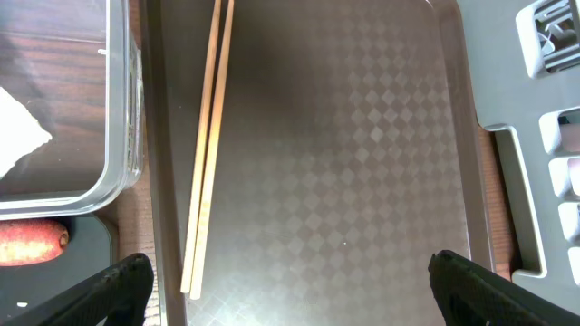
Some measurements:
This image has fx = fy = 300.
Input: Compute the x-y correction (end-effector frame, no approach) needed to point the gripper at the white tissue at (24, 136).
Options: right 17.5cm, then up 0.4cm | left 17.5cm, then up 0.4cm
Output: left 17.5cm, then up 0.4cm
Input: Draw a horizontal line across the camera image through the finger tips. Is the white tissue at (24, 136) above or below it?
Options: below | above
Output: above
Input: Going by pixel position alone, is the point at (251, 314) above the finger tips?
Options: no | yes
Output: no
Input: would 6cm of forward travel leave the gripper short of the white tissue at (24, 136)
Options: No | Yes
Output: Yes
